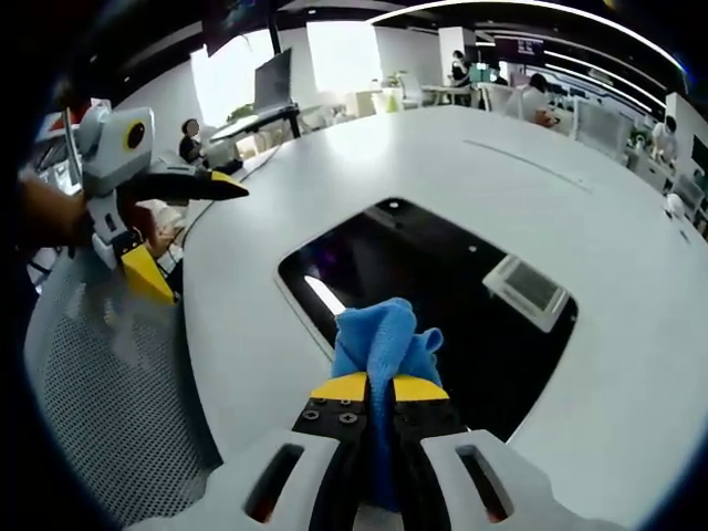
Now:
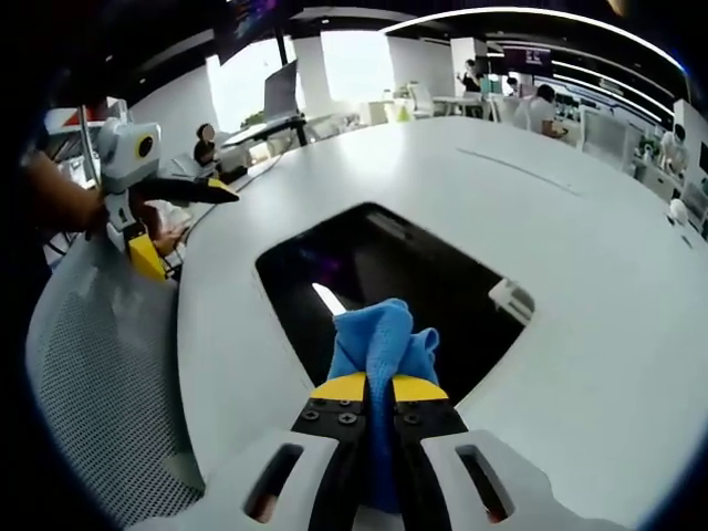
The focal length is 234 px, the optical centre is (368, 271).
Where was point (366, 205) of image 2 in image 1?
[390, 198]
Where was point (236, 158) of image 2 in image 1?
[223, 153]
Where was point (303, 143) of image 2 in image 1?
[297, 134]
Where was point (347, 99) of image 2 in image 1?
[333, 89]
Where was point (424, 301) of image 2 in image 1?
[473, 303]
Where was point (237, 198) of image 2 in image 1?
[245, 192]
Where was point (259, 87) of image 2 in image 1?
[248, 79]
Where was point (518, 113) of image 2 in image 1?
[510, 102]
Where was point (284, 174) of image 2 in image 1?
[282, 167]
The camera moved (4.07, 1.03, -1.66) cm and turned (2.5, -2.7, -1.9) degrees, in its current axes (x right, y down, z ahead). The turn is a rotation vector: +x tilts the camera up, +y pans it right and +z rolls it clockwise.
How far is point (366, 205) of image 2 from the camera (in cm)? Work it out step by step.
Same point in image 1: (390, 198)
Lens distortion: small
Corrected for the turn = (390, 198) rotated by (-2.5, 2.7, 1.9) degrees = (403, 210)
Disparity in x = 403 - 366 = 37 px
Pixels from centre = 403 - 368 = 35 px
Depth = (focal length × move right - pixels from centre × move ahead) / disparity = (234 × 4.07 - 35 × (-1.66)) / 37 = (952.38 - (-58.1)) / 37 = 1010.48 / 37 = 27.3 cm
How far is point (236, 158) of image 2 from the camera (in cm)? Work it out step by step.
Same point in image 1: (223, 153)
Lens distortion: too large to triangulate
Estimated depth ≈ 209.4 cm
